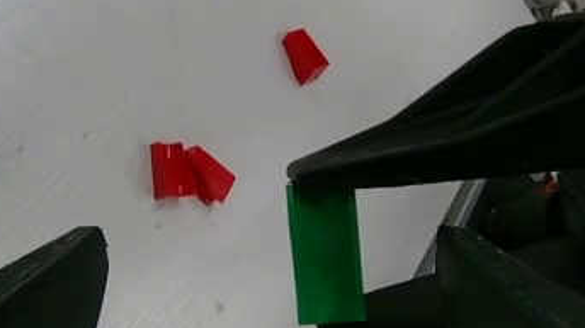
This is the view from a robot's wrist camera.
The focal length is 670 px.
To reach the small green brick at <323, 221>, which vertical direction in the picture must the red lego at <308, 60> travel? Down
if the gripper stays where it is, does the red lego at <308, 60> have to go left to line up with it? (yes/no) Yes
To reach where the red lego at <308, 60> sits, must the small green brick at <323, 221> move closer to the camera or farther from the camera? Farther
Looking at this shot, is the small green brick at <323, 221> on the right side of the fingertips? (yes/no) Yes
